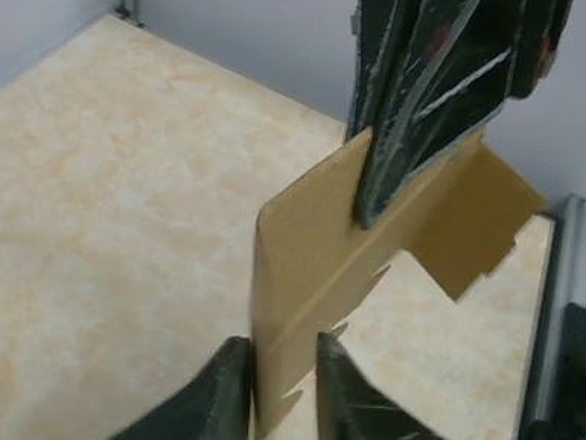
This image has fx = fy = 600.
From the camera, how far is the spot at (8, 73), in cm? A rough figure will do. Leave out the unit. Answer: 75
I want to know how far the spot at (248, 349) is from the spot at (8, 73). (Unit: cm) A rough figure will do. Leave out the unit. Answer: 74
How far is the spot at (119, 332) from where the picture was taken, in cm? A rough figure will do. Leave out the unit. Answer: 55
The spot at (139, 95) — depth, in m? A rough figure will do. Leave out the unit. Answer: 0.79
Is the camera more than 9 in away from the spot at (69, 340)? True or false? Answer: true
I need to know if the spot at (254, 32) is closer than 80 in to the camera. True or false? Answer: true
